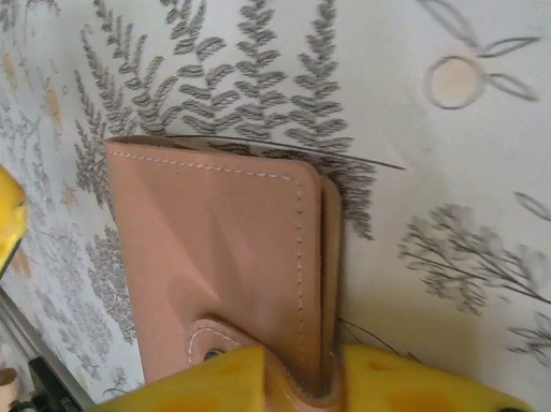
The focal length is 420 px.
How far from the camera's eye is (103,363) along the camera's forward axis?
0.240 meters

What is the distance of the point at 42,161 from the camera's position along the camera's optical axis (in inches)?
8.85

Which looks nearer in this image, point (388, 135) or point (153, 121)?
point (388, 135)

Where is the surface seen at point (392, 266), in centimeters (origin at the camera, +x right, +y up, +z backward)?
(2.2, -1.1, -7.8)

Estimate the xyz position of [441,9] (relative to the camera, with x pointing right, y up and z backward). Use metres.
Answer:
(0.024, 0.029, -0.060)

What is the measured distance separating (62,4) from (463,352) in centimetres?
17.0

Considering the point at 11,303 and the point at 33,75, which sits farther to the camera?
the point at 11,303

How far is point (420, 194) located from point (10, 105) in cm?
25.0

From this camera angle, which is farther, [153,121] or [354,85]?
[153,121]

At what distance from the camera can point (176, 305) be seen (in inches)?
4.52

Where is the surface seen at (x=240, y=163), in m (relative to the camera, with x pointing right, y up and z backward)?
(-0.007, 0.008, -0.085)

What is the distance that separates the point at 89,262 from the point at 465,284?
0.618ft

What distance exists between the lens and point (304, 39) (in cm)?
7.9

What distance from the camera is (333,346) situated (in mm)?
96

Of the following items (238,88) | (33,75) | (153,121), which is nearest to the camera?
(238,88)

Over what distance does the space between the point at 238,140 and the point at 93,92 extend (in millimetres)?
83

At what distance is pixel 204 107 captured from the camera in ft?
0.356

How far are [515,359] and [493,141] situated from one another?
0.116 feet

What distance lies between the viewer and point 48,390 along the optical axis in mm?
351

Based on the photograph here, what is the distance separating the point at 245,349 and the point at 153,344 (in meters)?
0.057

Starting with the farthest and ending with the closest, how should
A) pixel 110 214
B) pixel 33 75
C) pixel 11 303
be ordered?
pixel 11 303 → pixel 33 75 → pixel 110 214

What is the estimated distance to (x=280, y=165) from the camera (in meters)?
0.078

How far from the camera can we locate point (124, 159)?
111mm
